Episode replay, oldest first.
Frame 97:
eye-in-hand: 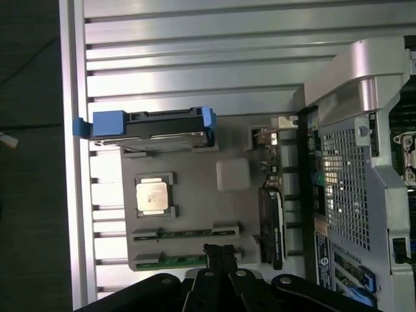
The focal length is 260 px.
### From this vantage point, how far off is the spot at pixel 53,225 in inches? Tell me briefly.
Its depth is about 48.7 in.

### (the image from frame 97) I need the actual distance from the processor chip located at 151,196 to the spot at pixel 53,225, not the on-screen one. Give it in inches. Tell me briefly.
Around 45.1 in, point to point.

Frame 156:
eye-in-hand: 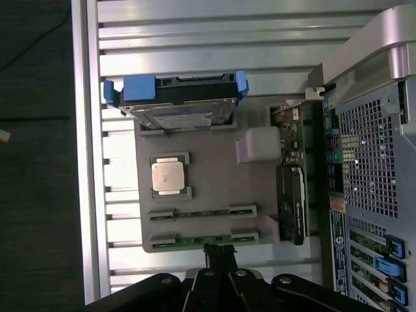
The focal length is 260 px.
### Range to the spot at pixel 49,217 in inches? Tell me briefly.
Depth: 47.5 in.

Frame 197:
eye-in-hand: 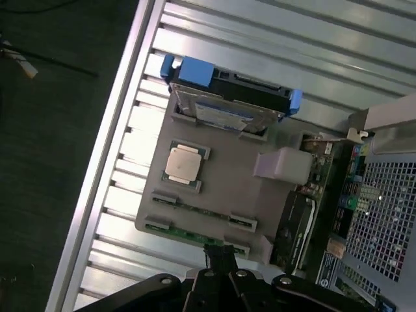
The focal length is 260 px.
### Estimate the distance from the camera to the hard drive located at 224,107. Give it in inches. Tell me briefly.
Roughly 9.4 in from the viewpoint.

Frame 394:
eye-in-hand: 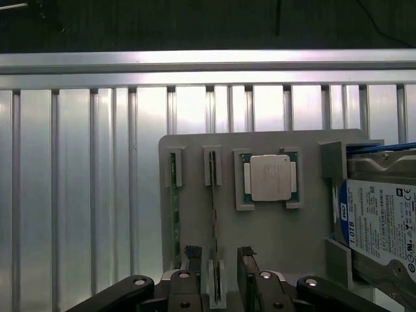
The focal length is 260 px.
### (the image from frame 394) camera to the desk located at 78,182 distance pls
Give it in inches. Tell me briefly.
It's roughly 10.2 in from the lens.

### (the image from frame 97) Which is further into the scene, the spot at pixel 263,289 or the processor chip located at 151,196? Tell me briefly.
The processor chip located at 151,196, by depth.

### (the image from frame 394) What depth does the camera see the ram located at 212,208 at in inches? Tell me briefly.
It's about 9.6 in away.

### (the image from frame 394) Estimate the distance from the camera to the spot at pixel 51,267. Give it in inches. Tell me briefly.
The spot at pixel 51,267 sits about 10.0 in away.

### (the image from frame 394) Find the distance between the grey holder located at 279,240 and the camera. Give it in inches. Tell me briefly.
Roughly 9.9 in.

